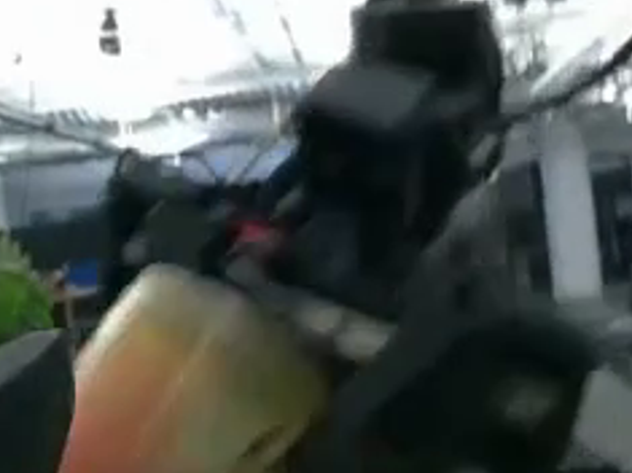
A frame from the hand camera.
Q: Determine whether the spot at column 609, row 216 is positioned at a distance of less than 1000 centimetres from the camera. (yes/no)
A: yes
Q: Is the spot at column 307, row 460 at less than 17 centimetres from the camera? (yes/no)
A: no
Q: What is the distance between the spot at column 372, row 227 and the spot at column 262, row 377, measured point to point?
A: roughly 10 centimetres
